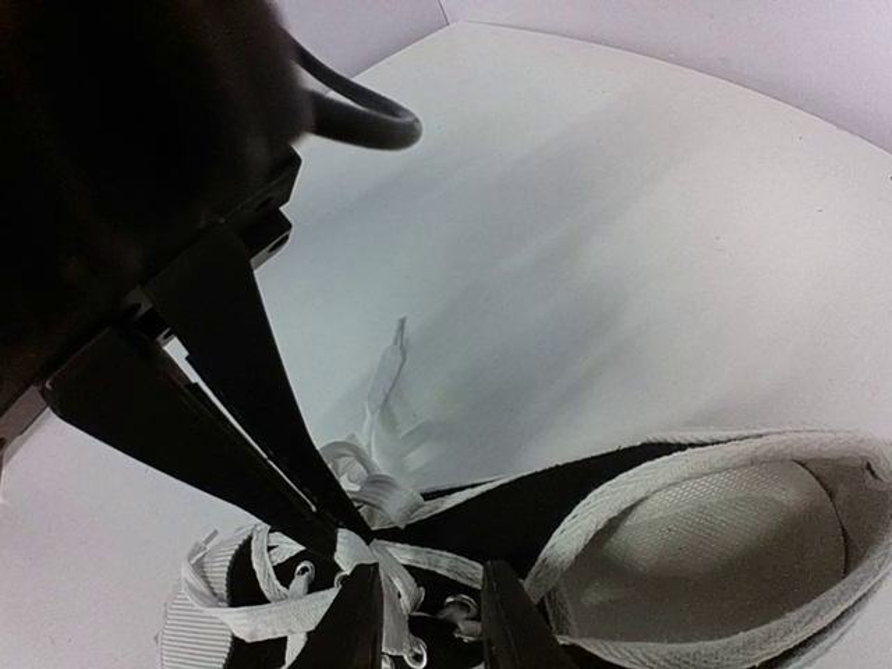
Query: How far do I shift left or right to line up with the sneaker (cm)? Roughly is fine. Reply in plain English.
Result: The lateral shift required before the jaws line up with the sneaker is 7 centimeters to the right.
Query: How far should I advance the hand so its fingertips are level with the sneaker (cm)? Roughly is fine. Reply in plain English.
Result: The forward distance from the fingertips along the gripper's pointing direction to the sneaker is 1 centimeter.
